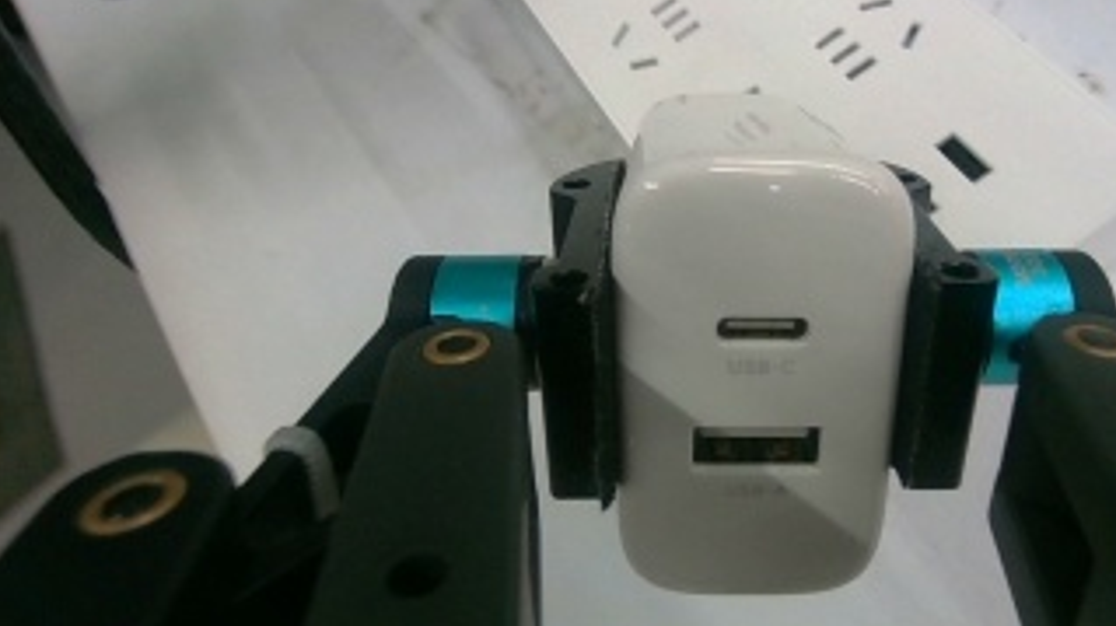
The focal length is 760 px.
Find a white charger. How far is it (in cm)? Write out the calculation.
Location: (760, 236)
Edges: (620, 344), (900, 344)
Size in pixels = 900 - 620 = 280 px
Real size ≈ 3.2 cm
Depth = focal length × real size / size in pixels = 760 × 3.2 / 280 = 8.7 cm
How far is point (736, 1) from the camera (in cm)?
20.2
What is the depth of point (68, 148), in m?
0.324
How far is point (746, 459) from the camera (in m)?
0.092
